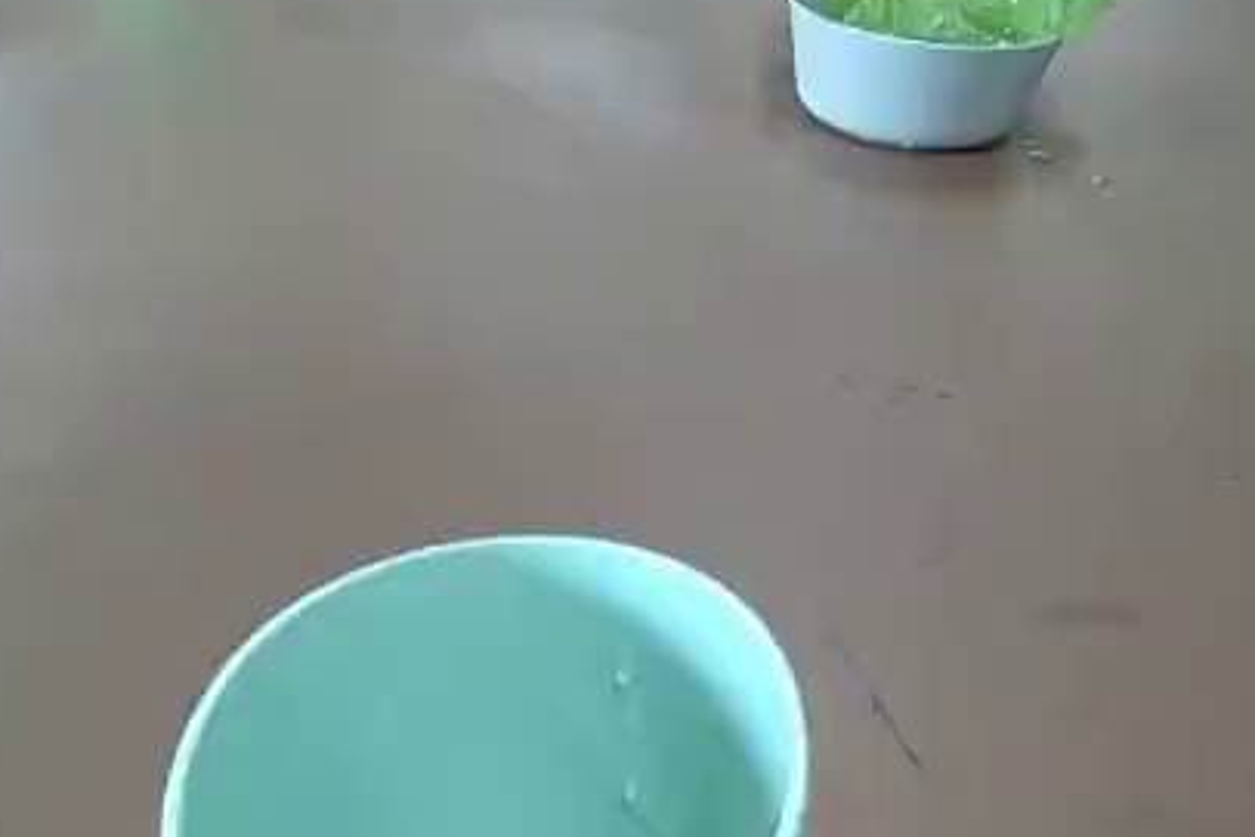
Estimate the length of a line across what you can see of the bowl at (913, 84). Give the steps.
Actual size ≈ 10.1 cm
Edge pixels: (792, 49), (1026, 109)
Apparent size = √((1026 - 792)² + (109 - 49)²) = 242 px
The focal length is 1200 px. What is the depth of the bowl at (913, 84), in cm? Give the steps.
Depth = focal length × actual size / apparent size = 1200 × 10.1 / 242 = 50.1 cm
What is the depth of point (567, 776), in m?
0.162
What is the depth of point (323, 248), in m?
0.405
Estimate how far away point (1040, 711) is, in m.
0.253
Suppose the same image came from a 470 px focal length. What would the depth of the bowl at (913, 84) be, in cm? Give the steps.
Depth = focal length × actual size / apparent size = 470 × 10.1 / 242 = 19.6 cm
